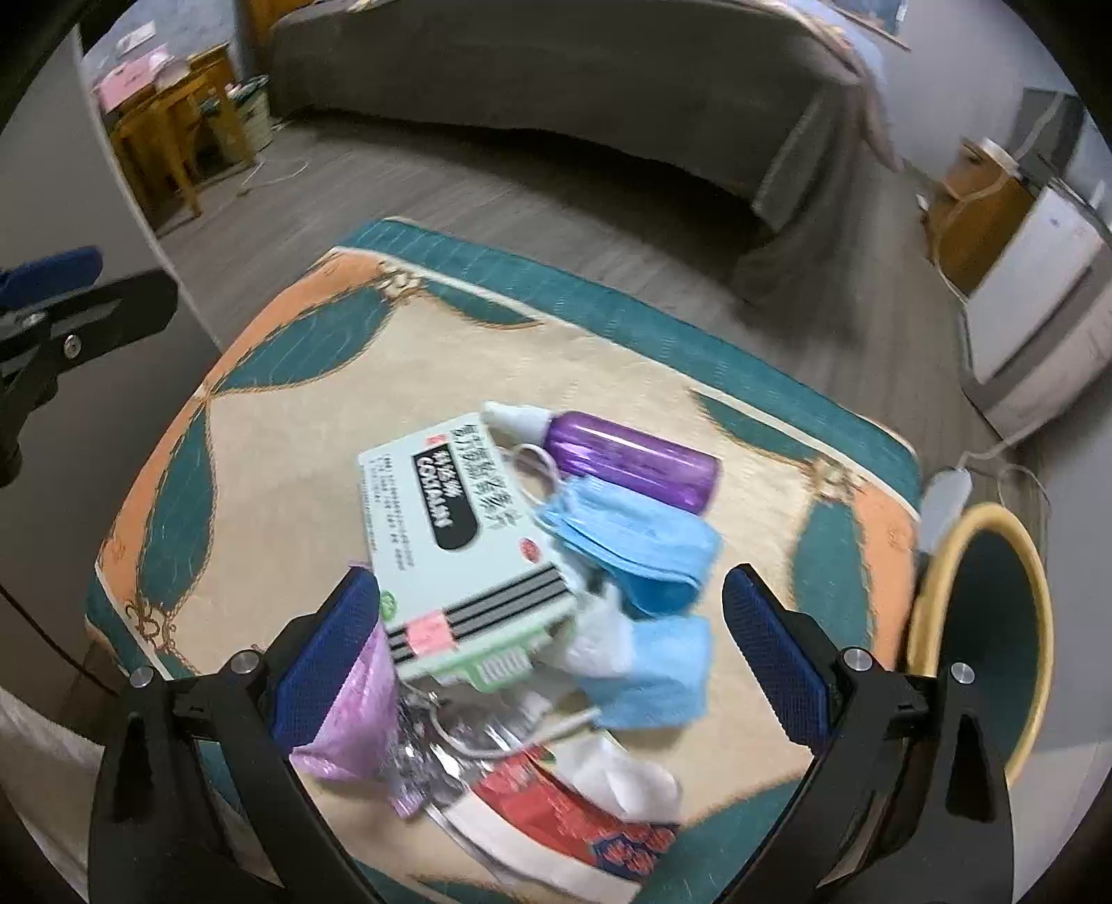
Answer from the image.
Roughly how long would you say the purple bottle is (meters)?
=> 0.125 metres
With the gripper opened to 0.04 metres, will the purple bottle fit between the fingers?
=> Yes
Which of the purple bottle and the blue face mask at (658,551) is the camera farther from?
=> The purple bottle
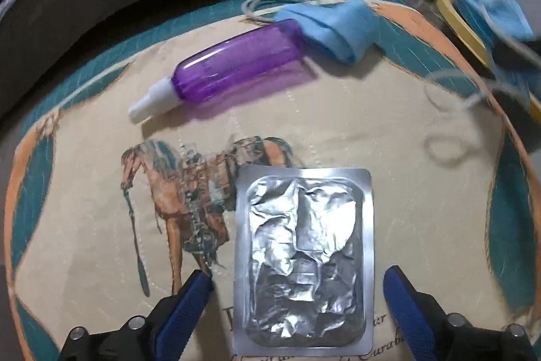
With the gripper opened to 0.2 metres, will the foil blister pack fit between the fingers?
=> Yes
